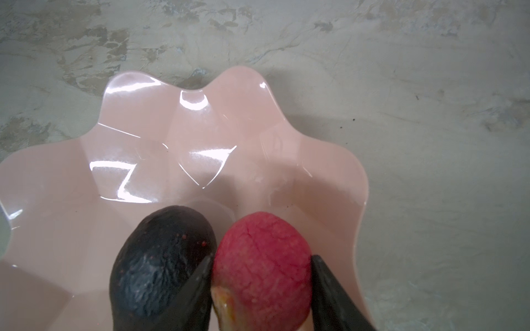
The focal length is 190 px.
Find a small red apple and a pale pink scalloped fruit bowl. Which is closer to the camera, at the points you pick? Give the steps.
Small red apple: pixel (262, 229), depth ≈ 9.3 cm
Pale pink scalloped fruit bowl: pixel (229, 129), depth ≈ 17.3 cm
Compare the depths: 9.3 < 17.3
Closer to the camera: small red apple
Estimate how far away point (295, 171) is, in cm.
14.4
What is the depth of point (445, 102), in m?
0.190
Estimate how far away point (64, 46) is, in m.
0.273
